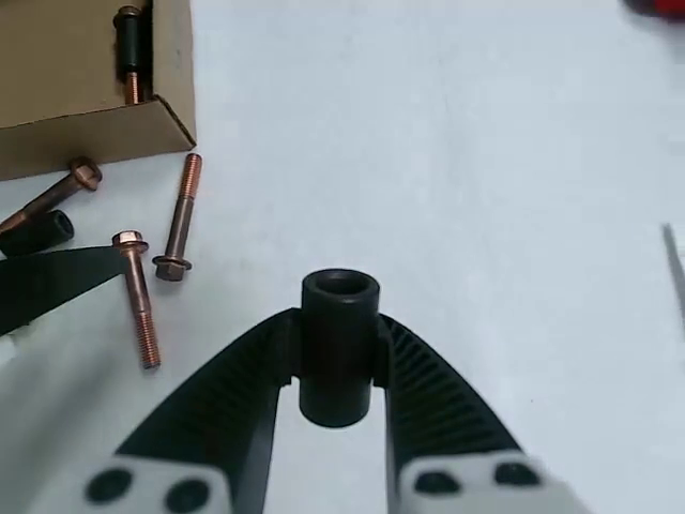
How long is the sleeve @ (338, 348) at its longest point? In cm, please.

4.4

Would you mind estimating how wide the sleeve @ (338, 348) is? In cm, please.

2.1

Quick one: depth of the sleeve @ (338, 348)? In cm, please.

12.6

